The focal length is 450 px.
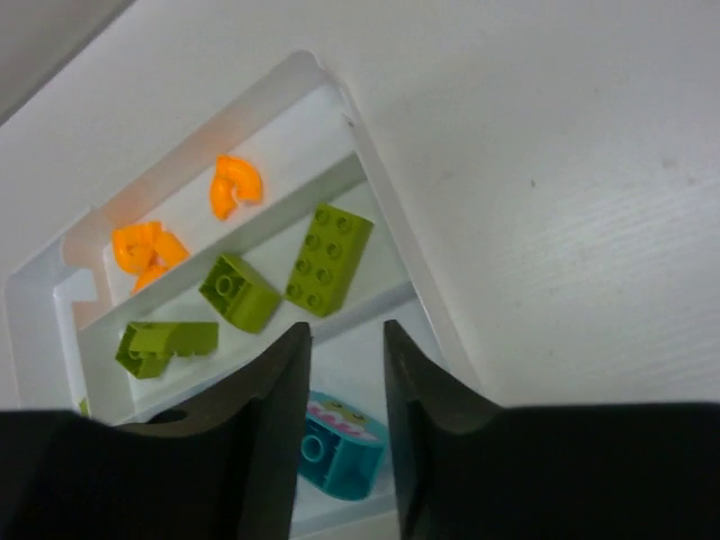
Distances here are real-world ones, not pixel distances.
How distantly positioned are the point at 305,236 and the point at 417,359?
6.73 inches

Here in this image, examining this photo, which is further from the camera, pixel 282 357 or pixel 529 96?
pixel 529 96

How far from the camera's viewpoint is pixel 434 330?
0.217m

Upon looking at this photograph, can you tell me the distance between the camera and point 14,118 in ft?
1.621

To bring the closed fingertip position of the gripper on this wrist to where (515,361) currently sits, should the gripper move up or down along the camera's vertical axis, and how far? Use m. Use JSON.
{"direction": "down", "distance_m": 0.027}

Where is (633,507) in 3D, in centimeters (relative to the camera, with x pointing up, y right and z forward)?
(-1.6, 1.8, 2.9)

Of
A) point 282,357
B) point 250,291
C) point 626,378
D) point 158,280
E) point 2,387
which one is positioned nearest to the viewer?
point 282,357

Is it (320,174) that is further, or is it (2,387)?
(2,387)

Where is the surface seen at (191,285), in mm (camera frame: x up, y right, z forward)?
(-9, -128, 332)

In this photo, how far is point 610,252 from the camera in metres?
0.216

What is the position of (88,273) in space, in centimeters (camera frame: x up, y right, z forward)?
(-0.1, -24.7, 39.7)

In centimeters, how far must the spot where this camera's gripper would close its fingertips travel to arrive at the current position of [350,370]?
12.7

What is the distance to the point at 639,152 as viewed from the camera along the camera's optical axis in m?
0.215

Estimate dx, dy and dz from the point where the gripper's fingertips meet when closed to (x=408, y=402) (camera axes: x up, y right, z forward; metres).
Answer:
(-0.005, 0.014, -0.065)

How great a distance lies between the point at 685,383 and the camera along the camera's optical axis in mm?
197

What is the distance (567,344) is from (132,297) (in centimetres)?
28.7

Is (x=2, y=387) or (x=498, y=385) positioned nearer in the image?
(x=498, y=385)

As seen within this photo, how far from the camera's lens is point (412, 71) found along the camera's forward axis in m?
0.274

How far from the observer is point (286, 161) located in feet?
1.012

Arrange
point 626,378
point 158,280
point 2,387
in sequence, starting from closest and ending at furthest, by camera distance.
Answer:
point 626,378 → point 158,280 → point 2,387

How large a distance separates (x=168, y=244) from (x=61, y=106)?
0.248 meters

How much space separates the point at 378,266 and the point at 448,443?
0.223 metres

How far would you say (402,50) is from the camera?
0.916 ft

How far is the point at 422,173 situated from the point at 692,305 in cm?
15.0

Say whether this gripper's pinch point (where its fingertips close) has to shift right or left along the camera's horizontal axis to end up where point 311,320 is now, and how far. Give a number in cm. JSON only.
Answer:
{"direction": "left", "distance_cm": 2.8}

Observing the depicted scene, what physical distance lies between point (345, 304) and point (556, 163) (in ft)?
0.466

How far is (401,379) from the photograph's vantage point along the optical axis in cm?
9.9
